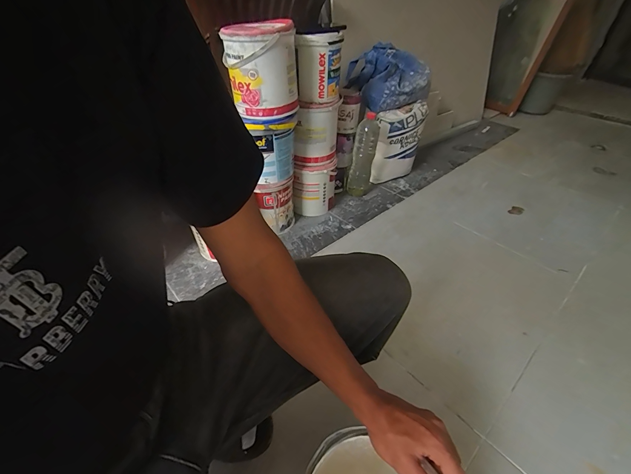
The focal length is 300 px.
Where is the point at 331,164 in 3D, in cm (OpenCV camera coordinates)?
(5.3, -24.7, 104.3)

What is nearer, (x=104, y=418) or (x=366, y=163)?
(x=104, y=418)

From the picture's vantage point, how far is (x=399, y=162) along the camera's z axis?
4.307 feet

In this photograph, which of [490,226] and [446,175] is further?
[446,175]

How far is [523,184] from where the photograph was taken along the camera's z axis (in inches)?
55.02

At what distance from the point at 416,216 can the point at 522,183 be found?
64.5cm

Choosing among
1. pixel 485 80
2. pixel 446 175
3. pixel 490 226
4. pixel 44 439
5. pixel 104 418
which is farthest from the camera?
pixel 485 80

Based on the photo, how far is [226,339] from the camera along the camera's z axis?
35.7cm

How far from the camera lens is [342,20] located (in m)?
1.297

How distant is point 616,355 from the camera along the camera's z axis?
2.360ft

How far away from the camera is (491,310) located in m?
0.854

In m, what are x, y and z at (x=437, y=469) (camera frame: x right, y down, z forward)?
(0.140, 0.266, 0.349)

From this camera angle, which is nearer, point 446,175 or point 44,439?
point 44,439

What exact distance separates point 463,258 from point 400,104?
605mm

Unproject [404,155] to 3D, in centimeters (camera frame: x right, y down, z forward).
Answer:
(37.6, -34.5, 129.0)

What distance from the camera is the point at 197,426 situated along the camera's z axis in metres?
0.331

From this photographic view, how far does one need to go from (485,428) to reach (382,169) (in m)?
0.951

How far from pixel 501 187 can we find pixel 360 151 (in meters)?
0.710

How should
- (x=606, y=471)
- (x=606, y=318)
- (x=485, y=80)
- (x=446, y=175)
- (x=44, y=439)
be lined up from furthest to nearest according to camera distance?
1. (x=485, y=80)
2. (x=446, y=175)
3. (x=606, y=318)
4. (x=606, y=471)
5. (x=44, y=439)

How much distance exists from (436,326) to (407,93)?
32.79 inches

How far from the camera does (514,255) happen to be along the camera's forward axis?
97.6 centimetres

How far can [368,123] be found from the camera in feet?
3.554

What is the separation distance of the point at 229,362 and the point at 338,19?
1.485 metres
